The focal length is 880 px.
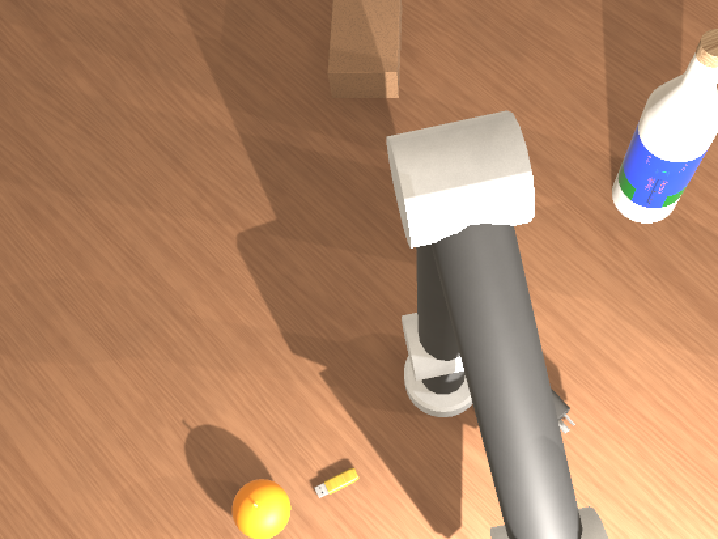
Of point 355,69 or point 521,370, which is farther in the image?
point 355,69

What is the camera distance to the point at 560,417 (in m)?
0.956

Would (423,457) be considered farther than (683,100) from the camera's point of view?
Yes

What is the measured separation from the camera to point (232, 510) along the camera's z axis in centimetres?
93.2

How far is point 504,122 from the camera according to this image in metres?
0.488

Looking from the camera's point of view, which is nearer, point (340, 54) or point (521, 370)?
point (521, 370)

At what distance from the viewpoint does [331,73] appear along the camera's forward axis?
110.5 centimetres

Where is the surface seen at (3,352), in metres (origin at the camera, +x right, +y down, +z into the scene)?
(-0.429, 0.100, 1.059)

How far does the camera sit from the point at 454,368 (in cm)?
84.5

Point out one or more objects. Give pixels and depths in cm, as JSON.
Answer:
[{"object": "box", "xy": [365, 39], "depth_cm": 111.7}, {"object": "plug", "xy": [336, 482], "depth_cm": 96.1}, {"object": "bottle", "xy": [674, 134], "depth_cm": 88.0}]

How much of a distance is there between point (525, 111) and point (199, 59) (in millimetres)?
443

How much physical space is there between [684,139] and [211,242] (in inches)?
21.97

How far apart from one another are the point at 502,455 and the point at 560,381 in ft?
1.516

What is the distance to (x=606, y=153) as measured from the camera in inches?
43.12

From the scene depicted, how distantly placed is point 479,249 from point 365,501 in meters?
0.536

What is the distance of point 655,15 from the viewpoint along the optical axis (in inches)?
45.88

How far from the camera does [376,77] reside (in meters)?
1.108

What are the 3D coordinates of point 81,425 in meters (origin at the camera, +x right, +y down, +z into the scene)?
(-0.321, 0.181, 1.018)
